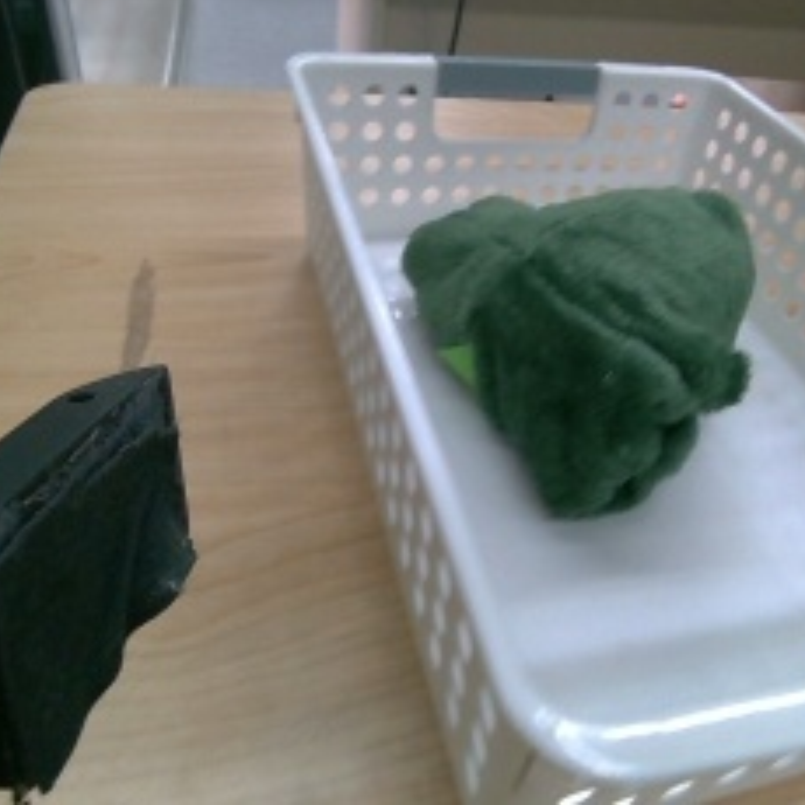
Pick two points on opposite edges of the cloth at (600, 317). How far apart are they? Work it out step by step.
Actual size ≈ 11.3 cm
Endpoints: (480, 396), (744, 223)
Apparent size = √((744 - 480)² + (396 - 223)²) = 316 px
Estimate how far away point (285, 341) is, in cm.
29.7
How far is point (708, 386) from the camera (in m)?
0.21
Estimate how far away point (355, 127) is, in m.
0.32
